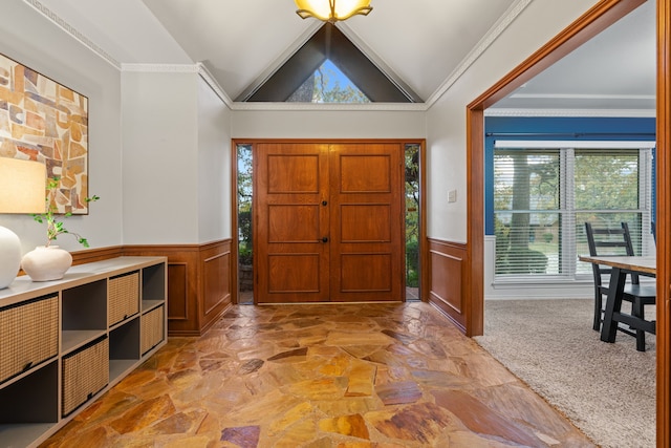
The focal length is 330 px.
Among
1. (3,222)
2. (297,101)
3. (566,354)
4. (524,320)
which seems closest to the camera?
(3,222)

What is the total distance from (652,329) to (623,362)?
35 centimetres

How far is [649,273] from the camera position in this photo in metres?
2.48

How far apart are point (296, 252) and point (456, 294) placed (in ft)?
6.90

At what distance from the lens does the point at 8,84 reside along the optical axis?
2.02m

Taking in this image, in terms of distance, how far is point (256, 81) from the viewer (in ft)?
14.2

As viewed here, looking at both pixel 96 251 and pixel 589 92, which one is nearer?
pixel 96 251

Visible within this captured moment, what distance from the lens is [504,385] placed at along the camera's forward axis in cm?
224

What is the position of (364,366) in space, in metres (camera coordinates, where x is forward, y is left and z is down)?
(2.54, -0.22, 1.10)

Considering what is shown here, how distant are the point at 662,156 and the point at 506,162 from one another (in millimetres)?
3517

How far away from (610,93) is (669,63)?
3.83 metres

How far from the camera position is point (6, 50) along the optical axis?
2.03 meters

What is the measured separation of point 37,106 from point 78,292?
1.28m

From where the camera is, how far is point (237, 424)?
6.07ft

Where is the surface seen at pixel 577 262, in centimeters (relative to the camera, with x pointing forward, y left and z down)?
(469, -343, 55)

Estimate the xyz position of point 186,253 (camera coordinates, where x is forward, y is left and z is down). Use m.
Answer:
(3.19, 1.44, 0.28)

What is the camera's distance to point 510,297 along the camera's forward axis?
4633 mm

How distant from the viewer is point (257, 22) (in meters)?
3.30

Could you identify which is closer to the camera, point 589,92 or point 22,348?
point 22,348

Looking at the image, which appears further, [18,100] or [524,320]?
[524,320]

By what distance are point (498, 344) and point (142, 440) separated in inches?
108

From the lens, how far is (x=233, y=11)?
2.97 m

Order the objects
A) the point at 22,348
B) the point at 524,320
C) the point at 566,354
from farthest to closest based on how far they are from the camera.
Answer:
1. the point at 524,320
2. the point at 566,354
3. the point at 22,348
